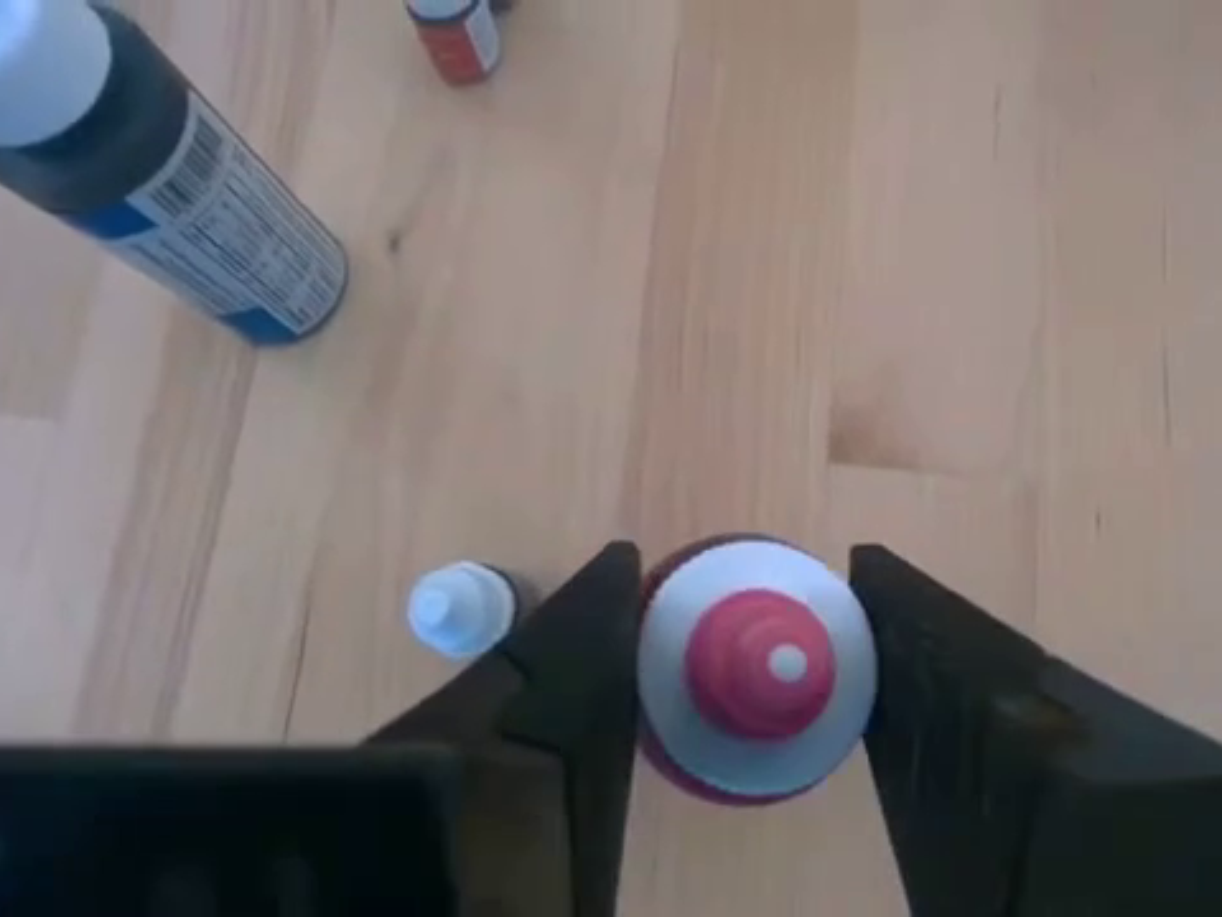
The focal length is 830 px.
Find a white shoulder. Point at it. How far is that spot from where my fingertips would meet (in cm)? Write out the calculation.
Where the fingertips would meet: at (741, 596), depth ~ 10.9 cm
White shoulder: at (670, 668), depth ~ 8.5 cm
Ahead = object depth - fingertip depth = 8.5 - 10.9 = -2.4 cm
Right of the fingertips ~ -1.0 cm
Down from the fingertips ~ 0.3 cm
Straight-line distance = sqrt(ahead**2 + right**2 + down**2) = sqrt((-2.4)**2 + (-1.0)**2 + 0.3**2) = 2.6 cm
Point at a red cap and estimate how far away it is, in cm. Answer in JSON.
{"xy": [759, 668], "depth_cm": 8.0}
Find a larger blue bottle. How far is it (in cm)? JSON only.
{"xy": [118, 156], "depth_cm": 12.8}
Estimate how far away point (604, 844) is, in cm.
8.1
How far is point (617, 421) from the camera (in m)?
0.184
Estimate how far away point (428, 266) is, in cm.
19.5
